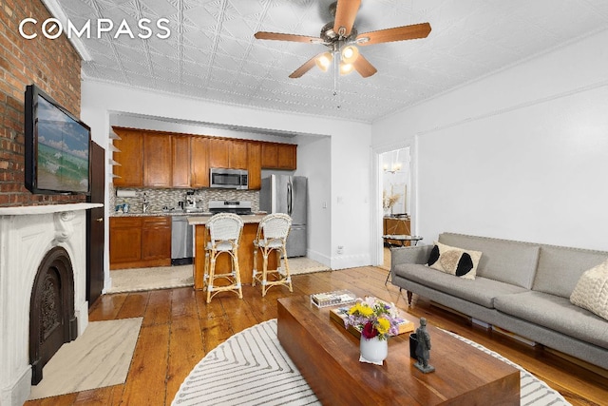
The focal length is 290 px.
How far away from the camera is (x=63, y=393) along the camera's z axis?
1845 millimetres

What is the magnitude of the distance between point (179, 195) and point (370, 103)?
165 inches

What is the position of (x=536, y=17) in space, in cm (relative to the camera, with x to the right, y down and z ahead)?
(195, -155, 239)

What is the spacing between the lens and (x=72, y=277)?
8.29 feet

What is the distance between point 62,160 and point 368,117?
452 cm

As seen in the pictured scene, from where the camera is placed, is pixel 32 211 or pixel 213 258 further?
pixel 213 258

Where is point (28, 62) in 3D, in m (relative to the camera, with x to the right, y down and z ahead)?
(-2.05, -1.05, 2.12)

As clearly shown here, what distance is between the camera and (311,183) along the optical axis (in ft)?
19.9

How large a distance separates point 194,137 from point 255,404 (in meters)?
5.15

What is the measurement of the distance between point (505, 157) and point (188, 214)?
511cm

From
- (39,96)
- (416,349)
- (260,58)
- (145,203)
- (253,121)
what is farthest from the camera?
(145,203)

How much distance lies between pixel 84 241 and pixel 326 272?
3465 mm

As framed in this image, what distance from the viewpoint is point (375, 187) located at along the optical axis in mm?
5426

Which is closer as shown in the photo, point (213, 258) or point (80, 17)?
point (80, 17)

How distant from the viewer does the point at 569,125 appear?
2.79m

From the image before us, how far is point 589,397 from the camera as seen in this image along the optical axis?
1817 millimetres

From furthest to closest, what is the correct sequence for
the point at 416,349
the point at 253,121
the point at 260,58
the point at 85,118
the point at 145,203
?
1. the point at 145,203
2. the point at 253,121
3. the point at 85,118
4. the point at 260,58
5. the point at 416,349

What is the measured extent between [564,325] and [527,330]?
0.98 ft

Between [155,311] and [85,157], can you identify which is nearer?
[85,157]

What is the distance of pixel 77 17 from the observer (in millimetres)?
2443

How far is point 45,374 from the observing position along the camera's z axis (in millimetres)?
2041

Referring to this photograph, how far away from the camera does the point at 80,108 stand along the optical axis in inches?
133

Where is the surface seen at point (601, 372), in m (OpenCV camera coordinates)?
(2.13, 1.21, 2.04)
